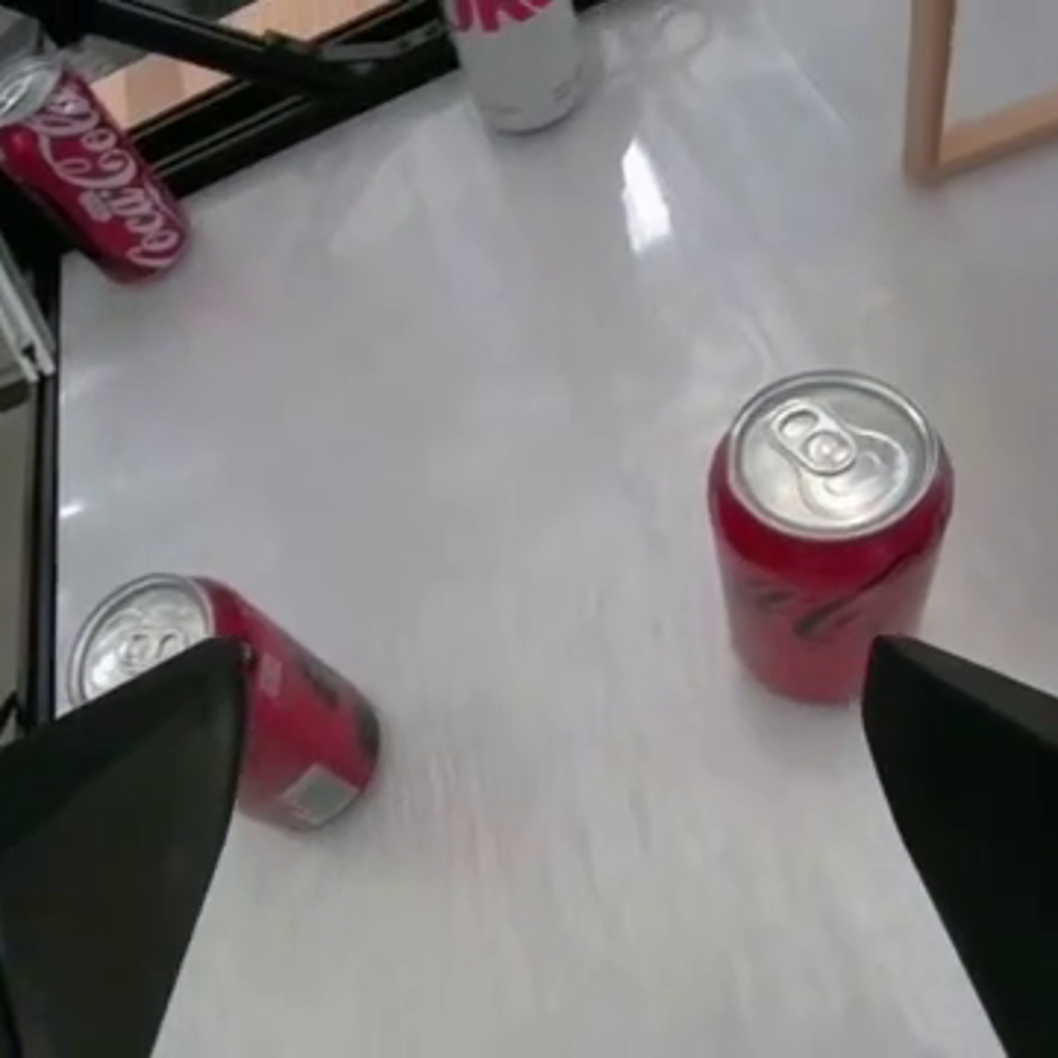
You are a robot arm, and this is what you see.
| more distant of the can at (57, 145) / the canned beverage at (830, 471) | can |
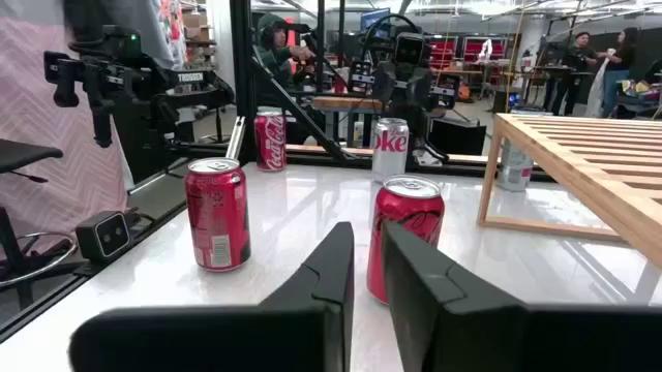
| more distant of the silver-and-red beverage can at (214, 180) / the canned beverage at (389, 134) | canned beverage |
